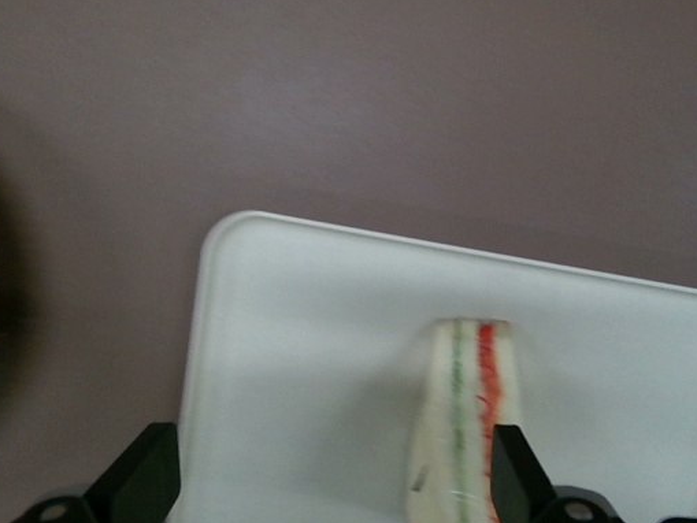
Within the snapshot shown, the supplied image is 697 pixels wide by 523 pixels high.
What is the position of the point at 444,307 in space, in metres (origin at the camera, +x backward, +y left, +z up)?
(-0.353, -0.064, -0.031)

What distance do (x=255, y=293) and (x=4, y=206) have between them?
17.4cm

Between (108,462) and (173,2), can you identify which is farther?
(108,462)

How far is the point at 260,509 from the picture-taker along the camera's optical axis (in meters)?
0.378

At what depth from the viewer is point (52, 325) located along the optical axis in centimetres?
37.0

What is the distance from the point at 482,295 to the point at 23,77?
0.328 metres

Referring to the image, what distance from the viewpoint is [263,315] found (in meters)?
0.360

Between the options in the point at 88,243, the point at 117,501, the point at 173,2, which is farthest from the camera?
the point at 88,243

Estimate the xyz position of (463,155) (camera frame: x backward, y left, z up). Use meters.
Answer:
(-0.340, -0.075, 0.069)

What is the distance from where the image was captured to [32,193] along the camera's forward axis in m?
0.359

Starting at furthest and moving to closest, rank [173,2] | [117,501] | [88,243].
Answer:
[88,243] > [173,2] > [117,501]

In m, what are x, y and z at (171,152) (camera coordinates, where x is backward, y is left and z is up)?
(-0.351, 0.114, 0.071)

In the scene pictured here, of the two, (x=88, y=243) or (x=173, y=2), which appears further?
(x=88, y=243)

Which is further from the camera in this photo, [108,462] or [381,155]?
[108,462]

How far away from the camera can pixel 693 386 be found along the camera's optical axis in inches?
13.75

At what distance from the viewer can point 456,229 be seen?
346 millimetres

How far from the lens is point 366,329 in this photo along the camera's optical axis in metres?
0.357

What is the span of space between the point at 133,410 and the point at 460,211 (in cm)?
26.2

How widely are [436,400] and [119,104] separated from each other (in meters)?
0.277

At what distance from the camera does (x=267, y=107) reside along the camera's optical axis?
344 millimetres

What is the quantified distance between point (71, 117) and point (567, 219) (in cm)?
32.9

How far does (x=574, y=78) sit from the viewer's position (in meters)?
0.330

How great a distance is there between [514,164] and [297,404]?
0.216 m
